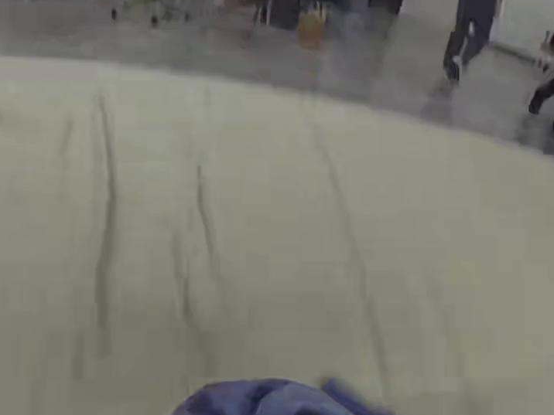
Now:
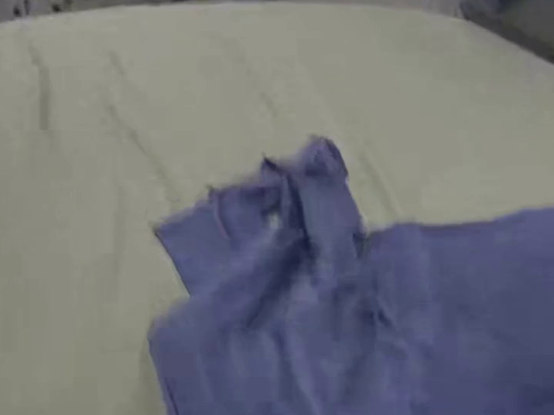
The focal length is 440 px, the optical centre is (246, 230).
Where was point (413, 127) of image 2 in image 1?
[513, 389]
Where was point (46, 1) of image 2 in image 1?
[146, 11]
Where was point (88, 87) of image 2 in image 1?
[157, 232]
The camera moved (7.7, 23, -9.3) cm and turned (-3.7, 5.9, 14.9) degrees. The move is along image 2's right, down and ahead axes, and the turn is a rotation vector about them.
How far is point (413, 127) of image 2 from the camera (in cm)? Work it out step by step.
Match in image 1: (513, 389)
Lens distortion: too large to triangulate
Depth by eye: about 59.3 cm
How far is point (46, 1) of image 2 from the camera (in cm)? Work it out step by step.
Match in image 1: (146, 11)
Lens distortion: too large to triangulate
Depth by eye: about 325.2 cm
